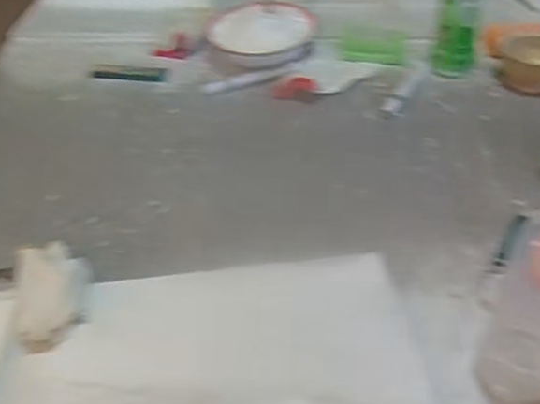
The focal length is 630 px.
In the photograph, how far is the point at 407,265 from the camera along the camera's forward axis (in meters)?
0.610

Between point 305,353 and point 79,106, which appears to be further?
point 79,106

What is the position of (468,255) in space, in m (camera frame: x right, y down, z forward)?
(0.197, 0.054, 0.622)

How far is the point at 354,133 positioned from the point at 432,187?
5.16 inches

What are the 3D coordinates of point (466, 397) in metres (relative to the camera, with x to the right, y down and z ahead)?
(0.157, 0.156, 0.499)

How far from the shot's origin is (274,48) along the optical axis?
916mm

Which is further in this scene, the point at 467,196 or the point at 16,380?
the point at 467,196

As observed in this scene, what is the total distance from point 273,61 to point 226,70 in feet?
0.233

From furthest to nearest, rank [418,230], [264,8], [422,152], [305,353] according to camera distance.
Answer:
[264,8], [422,152], [418,230], [305,353]

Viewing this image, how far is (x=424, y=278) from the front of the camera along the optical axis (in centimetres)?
59.4

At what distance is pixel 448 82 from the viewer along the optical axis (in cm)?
86.8

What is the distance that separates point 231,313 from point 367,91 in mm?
434

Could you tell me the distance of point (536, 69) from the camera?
2.820 ft

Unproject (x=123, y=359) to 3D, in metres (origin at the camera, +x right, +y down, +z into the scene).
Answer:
(-0.124, 0.134, 0.532)

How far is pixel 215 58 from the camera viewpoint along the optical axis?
0.921 m

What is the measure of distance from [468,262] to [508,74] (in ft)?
1.292

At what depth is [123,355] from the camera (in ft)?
1.753

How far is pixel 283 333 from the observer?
1.727 feet

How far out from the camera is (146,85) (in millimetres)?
897

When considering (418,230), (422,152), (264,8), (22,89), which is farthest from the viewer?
(264,8)

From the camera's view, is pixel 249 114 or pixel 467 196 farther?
pixel 249 114

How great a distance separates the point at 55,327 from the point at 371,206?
0.344m

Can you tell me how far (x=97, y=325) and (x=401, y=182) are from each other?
368 millimetres
